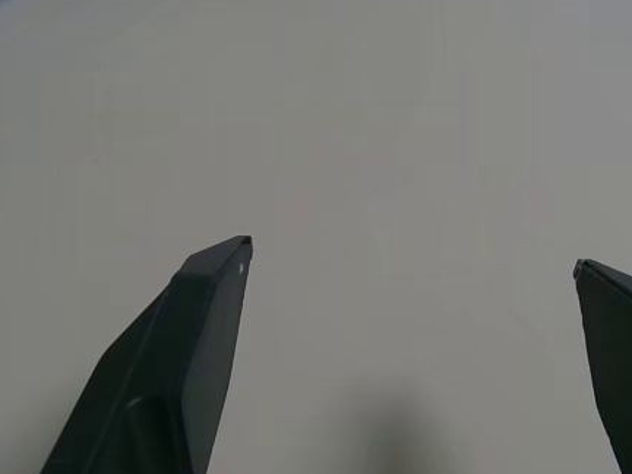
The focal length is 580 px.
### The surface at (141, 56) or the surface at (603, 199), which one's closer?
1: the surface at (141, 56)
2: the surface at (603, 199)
2

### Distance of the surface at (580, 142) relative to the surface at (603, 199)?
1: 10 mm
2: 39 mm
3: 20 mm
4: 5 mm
2

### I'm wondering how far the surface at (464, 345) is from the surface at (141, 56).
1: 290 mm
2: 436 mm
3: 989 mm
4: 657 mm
1

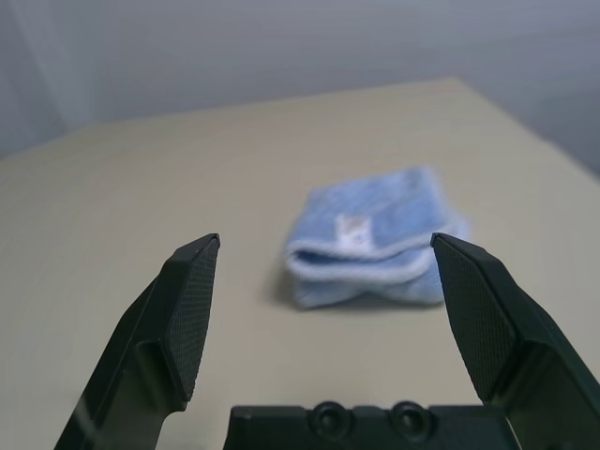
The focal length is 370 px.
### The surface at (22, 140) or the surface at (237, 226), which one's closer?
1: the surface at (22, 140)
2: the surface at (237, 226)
2

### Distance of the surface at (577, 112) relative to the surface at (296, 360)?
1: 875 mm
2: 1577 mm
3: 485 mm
1

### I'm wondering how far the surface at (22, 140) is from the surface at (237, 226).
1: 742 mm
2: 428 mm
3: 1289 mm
1

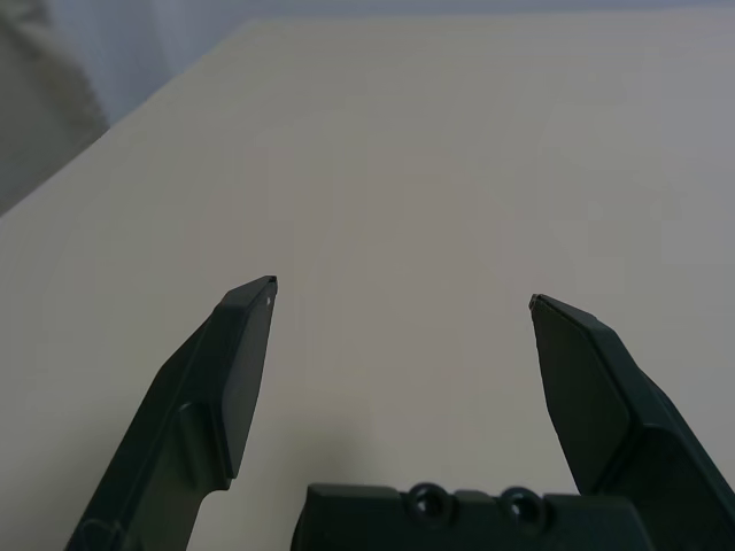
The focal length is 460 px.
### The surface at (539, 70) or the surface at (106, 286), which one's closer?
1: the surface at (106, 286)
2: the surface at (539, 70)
1

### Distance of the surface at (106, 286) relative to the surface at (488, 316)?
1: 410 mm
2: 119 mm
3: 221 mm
3

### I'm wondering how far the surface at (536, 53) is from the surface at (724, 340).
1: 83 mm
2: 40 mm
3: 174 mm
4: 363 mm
4

